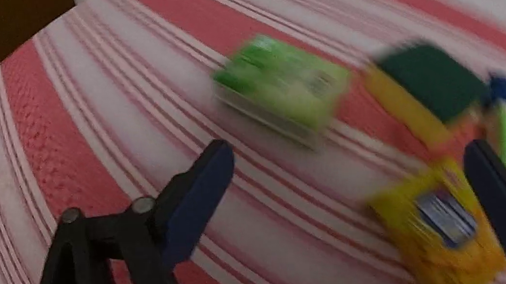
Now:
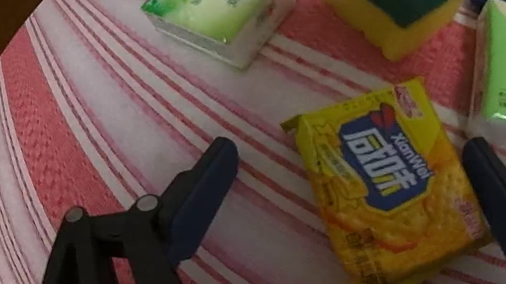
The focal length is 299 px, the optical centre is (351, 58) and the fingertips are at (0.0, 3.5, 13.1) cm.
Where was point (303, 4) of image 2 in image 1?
[354, 95]
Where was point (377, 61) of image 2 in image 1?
[418, 148]
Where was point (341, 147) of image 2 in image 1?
[418, 212]
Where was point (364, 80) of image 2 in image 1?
[410, 162]
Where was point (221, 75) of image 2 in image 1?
[294, 152]
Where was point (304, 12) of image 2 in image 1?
[355, 102]
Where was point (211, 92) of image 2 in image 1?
[286, 167]
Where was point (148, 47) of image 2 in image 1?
[206, 113]
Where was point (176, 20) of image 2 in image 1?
[259, 100]
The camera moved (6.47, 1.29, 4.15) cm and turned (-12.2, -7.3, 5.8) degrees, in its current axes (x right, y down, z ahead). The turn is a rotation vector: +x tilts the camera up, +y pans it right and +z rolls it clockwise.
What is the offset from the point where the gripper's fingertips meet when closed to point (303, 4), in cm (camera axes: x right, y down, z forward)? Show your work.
Same point in image 1: (354, 95)
Lens distortion: small
Without the rotation = (354, 95) rotated by (12.2, 7.3, -5.8) degrees = (393, 29)
Parallax in x = 393 - 303 = 90 px
Pixels from centre = 393 - 351 = 42 px
Depth = (focal length * move right - pixels from centre * move ahead) / parallax = (299 * 6.47 - 42 * 4.15) / 90 = (1934.53 - 174.3) / 90 = 1760.23 / 90 = 19.6 cm
Right of the camera ≈ -3.3 cm
Down from the camera ≈ -3.7 cm
Offset = (right, down, depth) - fingertips = (-3.3, -3.7, 19.6) - (0.0, 3.5, 13.1) = (-3.3, -7.2, 6.5) cm
Between the fingers? no
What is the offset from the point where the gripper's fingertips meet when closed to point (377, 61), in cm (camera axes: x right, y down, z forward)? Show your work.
Same point in image 1: (418, 148)
Lens distortion: small
Without the rotation = (418, 148) rotated by (12.2, 7.3, -5.8) degrees = (462, 75)
Parallax in x = 462 - 377 = 85 px
Pixels from centre = 462 - 351 = 111 px
Depth = (focal length * move right - pixels from centre * move ahead) / parallax = (299 * 6.47 - 111 * 4.15) / 85 = (1934.53 - 460.65) / 85 = 1473.88 / 85 = 17.3 cm
Right of the camera = (x - centre x) * depth / focal length = (377 - 351) * 17.3 / 299 = 1.5 cm
Down from the camera = (y - centre y) * depth / focal length = (61 - 58) * 17.3 / 299 = 0.2 cm
Offset = (right, down, depth) - fingertips = (1.5, 0.2, 17.3) - (0.0, 3.5, 13.1) = (1.5, -3.3, 4.2) cm
Between the fingers? no
